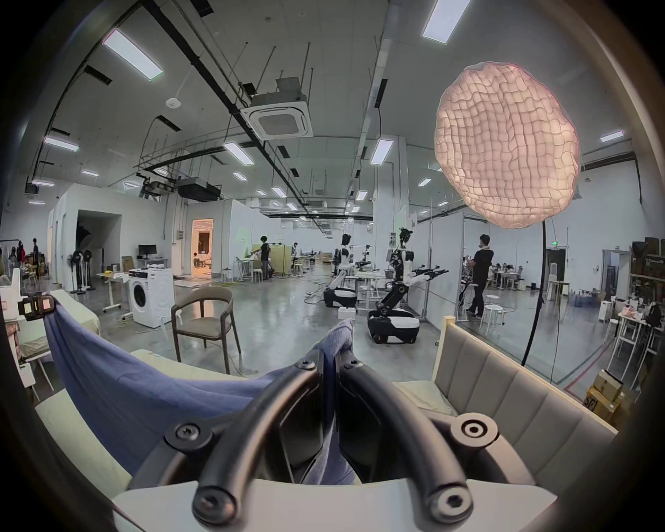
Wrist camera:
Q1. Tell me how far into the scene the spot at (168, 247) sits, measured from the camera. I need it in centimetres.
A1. About 590.8 centimetres.

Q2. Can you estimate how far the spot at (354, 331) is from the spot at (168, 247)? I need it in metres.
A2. About 7.607 metres.

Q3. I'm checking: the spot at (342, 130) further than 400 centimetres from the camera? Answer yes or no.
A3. Yes.

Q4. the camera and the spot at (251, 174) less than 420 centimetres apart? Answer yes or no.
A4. No.

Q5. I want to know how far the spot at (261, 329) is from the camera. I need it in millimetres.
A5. About 2834 millimetres.

